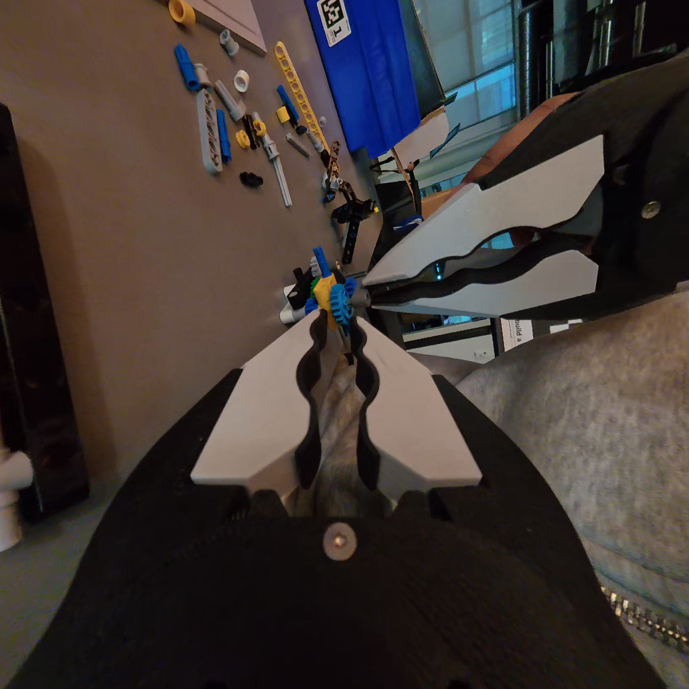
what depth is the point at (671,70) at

Depth: 9.0 centimetres.

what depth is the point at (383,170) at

Depth: 376.4 centimetres.

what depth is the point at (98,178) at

Depth: 8.3 centimetres.

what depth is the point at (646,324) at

Depth: 18.4 centimetres.

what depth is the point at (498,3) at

Depth: 426.9 centimetres.

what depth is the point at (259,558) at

Depth: 4.8 centimetres.

